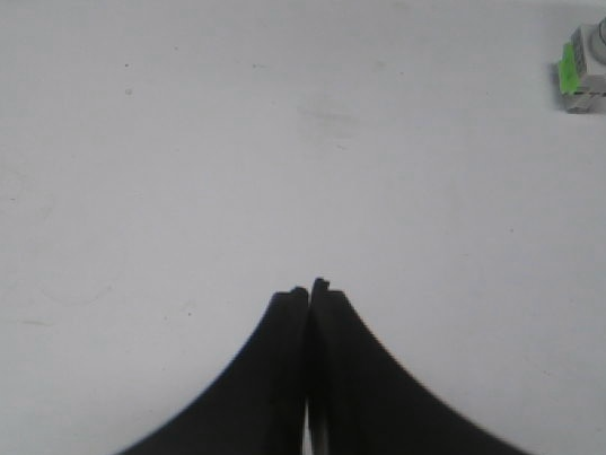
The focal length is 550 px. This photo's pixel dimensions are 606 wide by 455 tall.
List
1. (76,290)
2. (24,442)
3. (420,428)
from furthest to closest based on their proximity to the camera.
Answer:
(76,290) > (24,442) > (420,428)

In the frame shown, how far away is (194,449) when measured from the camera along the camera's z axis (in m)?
0.064

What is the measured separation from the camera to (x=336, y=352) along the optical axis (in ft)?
0.300

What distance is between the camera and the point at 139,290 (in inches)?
12.30

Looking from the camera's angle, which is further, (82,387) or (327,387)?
(82,387)

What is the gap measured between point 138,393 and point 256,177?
137mm

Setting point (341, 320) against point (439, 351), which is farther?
point (439, 351)

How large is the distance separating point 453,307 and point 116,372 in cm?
18.9

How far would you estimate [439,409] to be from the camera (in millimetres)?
74

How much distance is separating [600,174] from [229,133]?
24.1 centimetres

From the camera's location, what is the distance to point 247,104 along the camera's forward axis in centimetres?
35.4

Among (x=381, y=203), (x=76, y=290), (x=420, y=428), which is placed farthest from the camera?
(x=381, y=203)

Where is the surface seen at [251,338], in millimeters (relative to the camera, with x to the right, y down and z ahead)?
(-9, 20, 101)

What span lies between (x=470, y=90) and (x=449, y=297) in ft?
0.471

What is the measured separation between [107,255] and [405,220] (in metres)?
0.176

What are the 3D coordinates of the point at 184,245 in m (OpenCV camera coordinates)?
(-0.069, 0.010, 0.323)

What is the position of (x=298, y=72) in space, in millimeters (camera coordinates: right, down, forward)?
(-3, -103, 365)

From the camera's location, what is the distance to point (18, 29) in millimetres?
356

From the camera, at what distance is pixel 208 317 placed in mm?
311

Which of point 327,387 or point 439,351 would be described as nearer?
point 327,387

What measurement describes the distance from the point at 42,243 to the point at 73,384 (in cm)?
8.1

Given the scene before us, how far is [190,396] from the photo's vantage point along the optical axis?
0.297 meters

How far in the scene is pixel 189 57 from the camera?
36.1 cm
